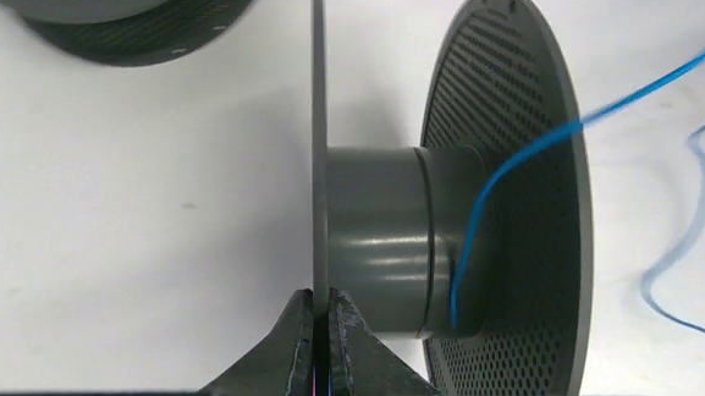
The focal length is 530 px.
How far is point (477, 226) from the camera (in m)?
0.182
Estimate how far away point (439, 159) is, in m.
0.192
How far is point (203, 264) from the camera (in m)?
0.329
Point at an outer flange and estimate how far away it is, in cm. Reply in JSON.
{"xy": [500, 99], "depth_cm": 17.7}
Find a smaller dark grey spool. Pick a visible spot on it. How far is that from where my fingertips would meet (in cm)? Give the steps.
Where the fingertips would meet: at (328, 303), depth ≈ 14.9 cm
Smaller dark grey spool: at (400, 191), depth ≈ 18.6 cm
Ahead = object depth − fingertip depth = 18.6 − 14.9 = 3.7 cm
Right of the fingertips ≈ 2.5 cm
Down from the fingertips ≈ -3.5 cm
Total distance = √(ahead² + right² + down²) = √(3.7² + 2.5² + (-3.5)²) = 5.7 cm
